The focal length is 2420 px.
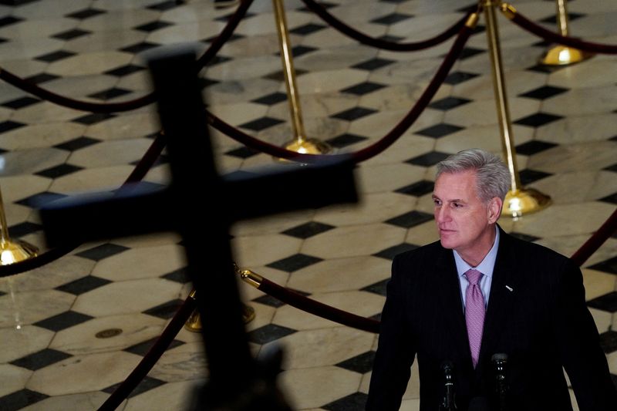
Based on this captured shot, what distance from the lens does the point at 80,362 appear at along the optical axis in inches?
466

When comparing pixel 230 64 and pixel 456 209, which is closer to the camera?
pixel 456 209

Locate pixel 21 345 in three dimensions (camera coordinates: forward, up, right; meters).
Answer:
(12.33, -0.71, -1.46)

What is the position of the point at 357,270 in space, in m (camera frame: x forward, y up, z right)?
(13.12, -0.35, 0.27)

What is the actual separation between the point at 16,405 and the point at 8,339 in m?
1.44

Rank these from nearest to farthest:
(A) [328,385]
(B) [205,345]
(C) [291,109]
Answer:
1. (B) [205,345]
2. (A) [328,385]
3. (C) [291,109]

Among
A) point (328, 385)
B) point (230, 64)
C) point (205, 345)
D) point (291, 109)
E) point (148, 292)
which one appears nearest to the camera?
point (205, 345)

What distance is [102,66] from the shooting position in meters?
21.5

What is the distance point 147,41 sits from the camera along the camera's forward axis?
2237cm

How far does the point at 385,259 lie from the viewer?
13312 millimetres

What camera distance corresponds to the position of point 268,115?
1836 cm

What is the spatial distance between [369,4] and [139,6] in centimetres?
295

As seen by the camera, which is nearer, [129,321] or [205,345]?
[205,345]

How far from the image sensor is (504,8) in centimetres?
1426

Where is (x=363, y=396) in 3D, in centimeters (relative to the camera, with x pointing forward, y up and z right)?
(1055, -83, 24)

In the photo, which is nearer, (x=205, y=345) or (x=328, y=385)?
(x=205, y=345)

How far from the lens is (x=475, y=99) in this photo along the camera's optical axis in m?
17.7

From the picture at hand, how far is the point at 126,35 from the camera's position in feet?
75.7

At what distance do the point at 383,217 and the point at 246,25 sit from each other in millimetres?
8520

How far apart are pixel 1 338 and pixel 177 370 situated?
4.84 ft

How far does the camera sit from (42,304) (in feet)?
43.6

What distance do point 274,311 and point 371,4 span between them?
1083cm

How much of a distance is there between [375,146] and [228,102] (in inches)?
207
